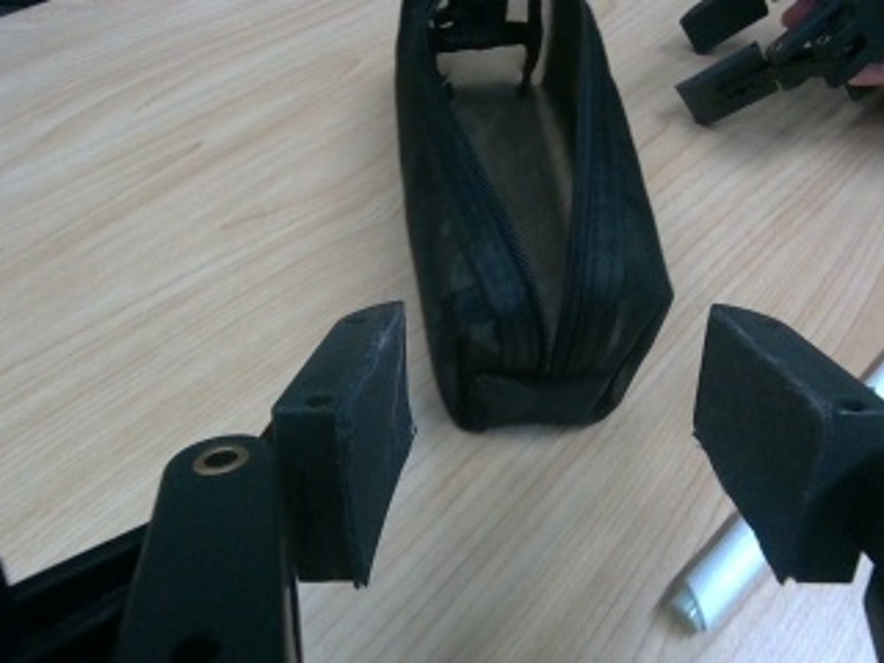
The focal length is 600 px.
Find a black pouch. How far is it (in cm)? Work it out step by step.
Location: (493, 194)
Opposite edges: (410, 228), (641, 185)
Size in pixels = sqrt((641 - 410)^2 + (228 - 185)^2) = 235 px
Physical size ≈ 6.9 cm
Depth = focal length * physical size / size in pixels = 600 * 6.9 / 235 = 17.6 cm
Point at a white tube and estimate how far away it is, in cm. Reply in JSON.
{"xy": [730, 567], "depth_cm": 16.0}
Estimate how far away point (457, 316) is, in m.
0.155
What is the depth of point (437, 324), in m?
0.165
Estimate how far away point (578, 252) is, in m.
0.149
